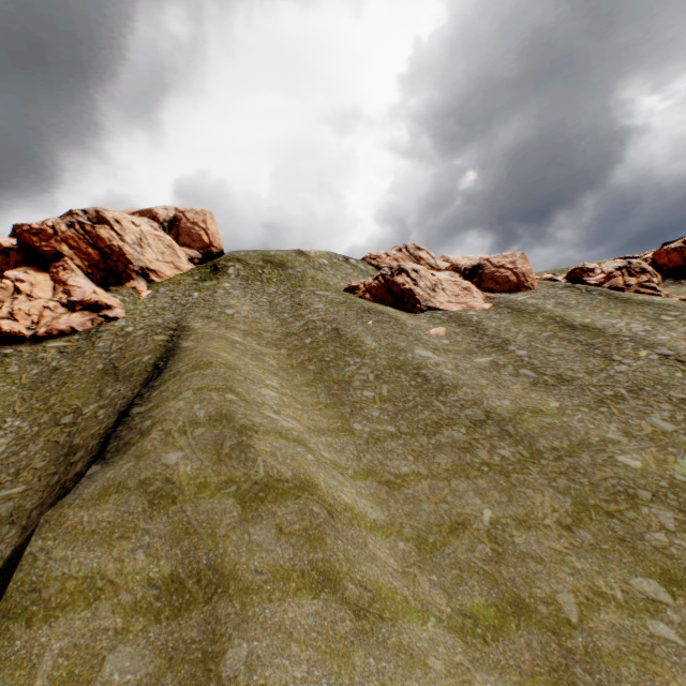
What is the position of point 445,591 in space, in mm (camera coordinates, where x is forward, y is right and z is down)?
(12273, 3663, 8879)

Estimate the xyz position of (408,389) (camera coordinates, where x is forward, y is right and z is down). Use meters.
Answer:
(24.48, 4.71, 3.33)

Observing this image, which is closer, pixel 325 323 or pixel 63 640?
pixel 63 640

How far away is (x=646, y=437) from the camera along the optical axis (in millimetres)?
19359

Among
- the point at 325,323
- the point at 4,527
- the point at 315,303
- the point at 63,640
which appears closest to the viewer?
the point at 63,640

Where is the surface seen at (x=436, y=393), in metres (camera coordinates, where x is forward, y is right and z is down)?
(23.81, 6.51, 3.53)

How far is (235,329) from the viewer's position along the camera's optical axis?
33.6 meters

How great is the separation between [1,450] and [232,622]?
909 inches

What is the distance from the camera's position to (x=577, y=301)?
124 feet

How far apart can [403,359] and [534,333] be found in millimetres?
13944

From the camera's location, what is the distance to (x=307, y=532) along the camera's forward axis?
12.2 meters

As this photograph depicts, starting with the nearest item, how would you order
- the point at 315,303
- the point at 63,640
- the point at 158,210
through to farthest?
the point at 63,640, the point at 315,303, the point at 158,210

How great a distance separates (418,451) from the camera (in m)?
19.3

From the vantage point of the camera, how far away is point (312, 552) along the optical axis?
38.2ft

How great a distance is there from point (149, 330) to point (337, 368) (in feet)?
66.3

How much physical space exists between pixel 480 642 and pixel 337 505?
245 inches

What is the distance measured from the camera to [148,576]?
10.4 m

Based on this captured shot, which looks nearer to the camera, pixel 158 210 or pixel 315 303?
pixel 315 303

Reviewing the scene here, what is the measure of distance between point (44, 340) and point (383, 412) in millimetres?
34699

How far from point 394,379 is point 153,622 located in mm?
19186

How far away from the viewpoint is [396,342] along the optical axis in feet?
102

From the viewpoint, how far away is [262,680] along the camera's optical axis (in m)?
8.10
